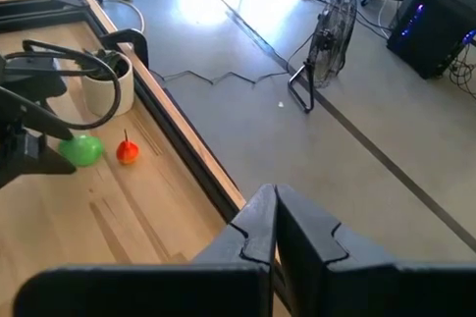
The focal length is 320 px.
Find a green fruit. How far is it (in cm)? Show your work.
Position in the image: (81, 149)
Opposite edges: (81, 135), (81, 166)
Span in pixels = 166 − 135 = 31 px
Actual span ≈ 4.3 cm
Depth = focal length × actual span / span in pixels = 320 × 4.3 / 31 = 44.4 cm
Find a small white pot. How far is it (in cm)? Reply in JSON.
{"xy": [97, 87], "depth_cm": 45.9}
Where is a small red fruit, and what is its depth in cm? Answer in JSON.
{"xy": [128, 150], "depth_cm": 44.6}
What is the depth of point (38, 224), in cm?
38.0
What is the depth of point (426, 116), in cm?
220.0
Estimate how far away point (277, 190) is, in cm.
9.7
